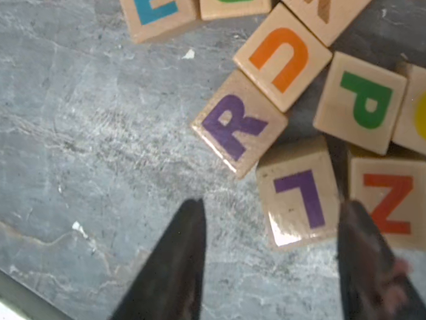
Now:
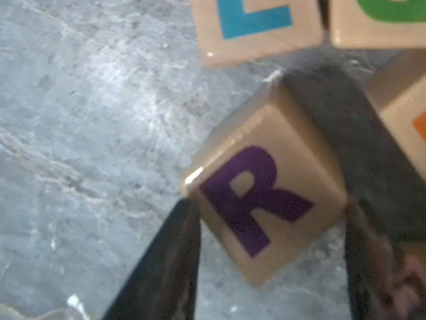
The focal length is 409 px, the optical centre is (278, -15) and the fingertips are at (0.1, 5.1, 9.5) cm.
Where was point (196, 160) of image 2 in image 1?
[146, 116]
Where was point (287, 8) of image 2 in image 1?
[174, 2]
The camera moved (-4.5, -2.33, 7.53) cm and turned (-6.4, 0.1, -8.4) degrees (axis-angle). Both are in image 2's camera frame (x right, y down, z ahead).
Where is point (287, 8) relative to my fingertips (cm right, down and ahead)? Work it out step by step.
Match in image 1: (174, 2)
Lens distortion: small
Corrected for the turn = (174, 2) rotated by (6.4, -0.1, 8.4) degrees = (175, -59)
Parallax in x = 175 - 287 = -112 px
Pixels from centre = 175 - 278 = -103 px
Depth = (focal length * move right - pixels from centre * move ahead) / parallax = (409 * (-4.5) - (-103) * 7.53) / (-112) = (-1840.5 - (-775.59)) / (-112) = -1064.91 / (-112) = 9.5 cm
Right of the camera = (x - centre x) * depth / focal length = (287 - 278) * 9.5 / 409 = 0.2 cm
Down from the camera = (y - centre y) * depth / focal length = (8 - (-15)) * 9.5 / 409 = 0.5 cm
Offset = (right, down, depth) - fingertips = (0.2, 0.5, 9.5) - (0.1, 5.1, 9.5) = (0.1, -4.6, 0.0) cm
Between the fingers? no
